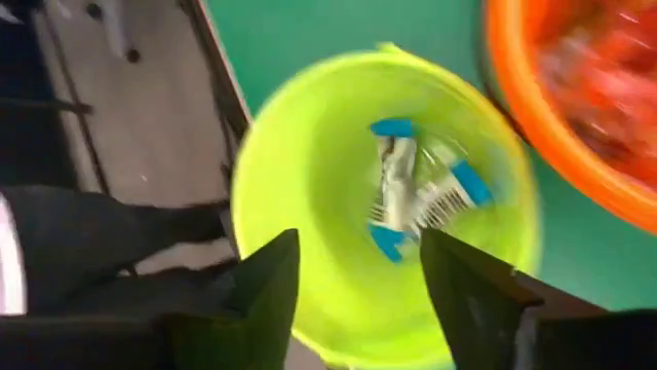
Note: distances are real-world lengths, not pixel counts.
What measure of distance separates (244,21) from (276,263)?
1.012 ft

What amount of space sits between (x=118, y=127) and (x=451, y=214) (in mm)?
1877

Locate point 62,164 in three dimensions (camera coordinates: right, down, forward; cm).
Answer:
(-145.1, -11.3, 174.7)

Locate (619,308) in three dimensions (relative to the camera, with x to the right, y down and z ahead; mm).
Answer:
(181, 78, 210)

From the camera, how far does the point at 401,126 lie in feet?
0.68

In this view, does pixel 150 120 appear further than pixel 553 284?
Yes

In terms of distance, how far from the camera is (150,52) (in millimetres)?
1529

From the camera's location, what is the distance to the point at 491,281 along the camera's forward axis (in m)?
0.07

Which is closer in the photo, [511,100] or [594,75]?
[511,100]

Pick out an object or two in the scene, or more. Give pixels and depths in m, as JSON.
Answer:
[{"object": "green bucket", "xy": [339, 206], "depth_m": 0.234}]

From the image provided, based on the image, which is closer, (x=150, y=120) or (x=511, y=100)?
(x=511, y=100)

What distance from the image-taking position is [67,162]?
5.802 ft

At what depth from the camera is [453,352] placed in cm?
8.5

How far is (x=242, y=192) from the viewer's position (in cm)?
18.9

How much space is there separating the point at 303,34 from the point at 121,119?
171.3 cm

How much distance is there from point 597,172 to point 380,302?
0.446 feet

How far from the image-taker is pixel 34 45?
1.80m

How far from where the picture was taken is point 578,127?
16.2 centimetres
